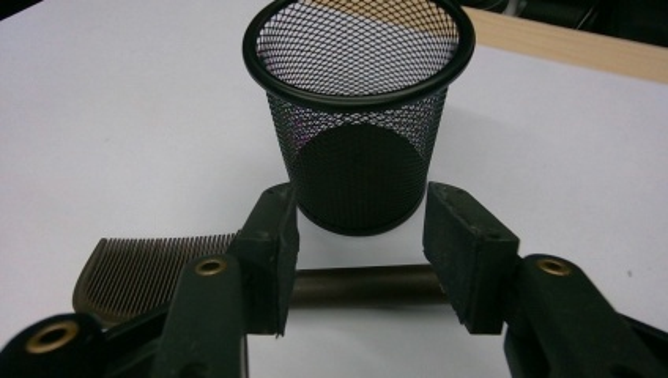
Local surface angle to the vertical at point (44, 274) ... 90°
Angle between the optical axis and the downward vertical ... 35°
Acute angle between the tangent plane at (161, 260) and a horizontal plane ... 5°
